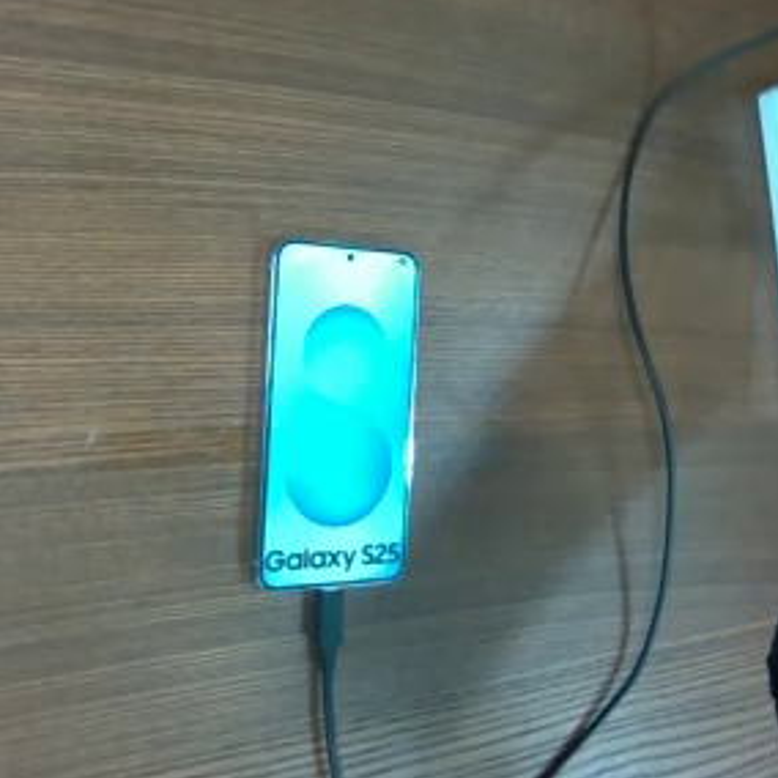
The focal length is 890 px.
How much length does the phone have? Roughly is fine. Answer: Roughly 14 centimeters.
Distance of the phone from the lens? Roughly is fine. Answer: Roughly 38 centimeters.
